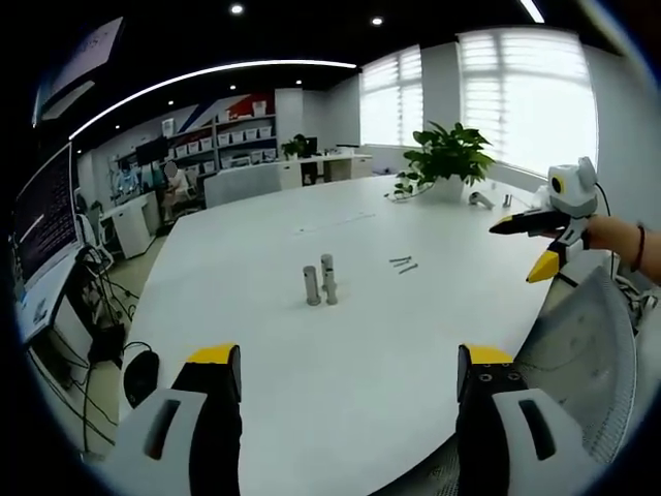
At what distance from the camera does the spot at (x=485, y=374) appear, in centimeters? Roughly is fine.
7
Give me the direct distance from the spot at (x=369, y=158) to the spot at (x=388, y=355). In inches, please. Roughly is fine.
140
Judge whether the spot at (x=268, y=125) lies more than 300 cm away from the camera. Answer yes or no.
yes
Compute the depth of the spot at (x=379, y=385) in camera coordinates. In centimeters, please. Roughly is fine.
22
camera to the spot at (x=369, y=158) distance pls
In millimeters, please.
3383
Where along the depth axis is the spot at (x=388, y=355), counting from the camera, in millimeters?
257
